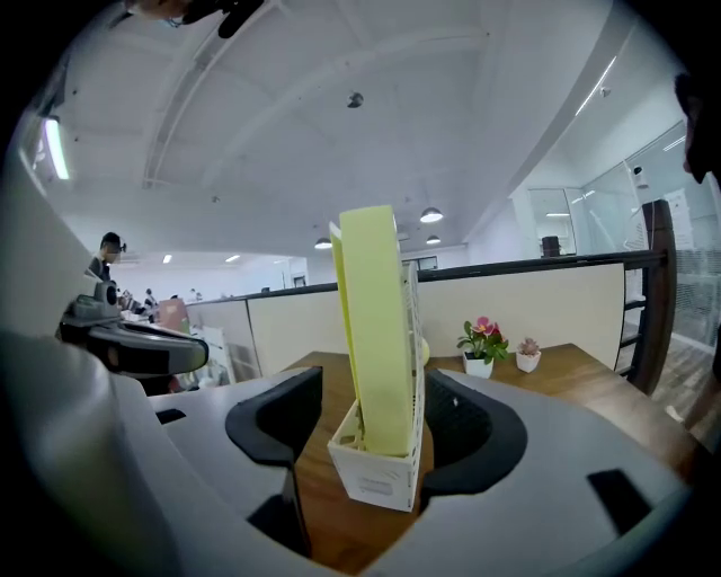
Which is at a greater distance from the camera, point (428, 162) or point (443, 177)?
Point (443, 177) is the more distant one.
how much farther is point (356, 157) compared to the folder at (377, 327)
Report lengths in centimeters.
by 264 centimeters
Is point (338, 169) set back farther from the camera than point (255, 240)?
no
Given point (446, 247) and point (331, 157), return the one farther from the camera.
Point (446, 247) lies farther out.
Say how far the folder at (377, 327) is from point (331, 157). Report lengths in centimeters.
roughly 359 centimeters
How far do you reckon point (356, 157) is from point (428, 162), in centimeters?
They're about 147 centimeters apart.
